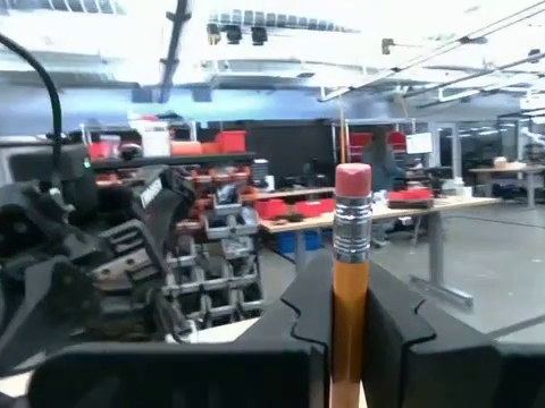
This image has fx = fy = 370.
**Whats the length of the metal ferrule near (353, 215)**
1.4 cm

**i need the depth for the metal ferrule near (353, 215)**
7.4 cm

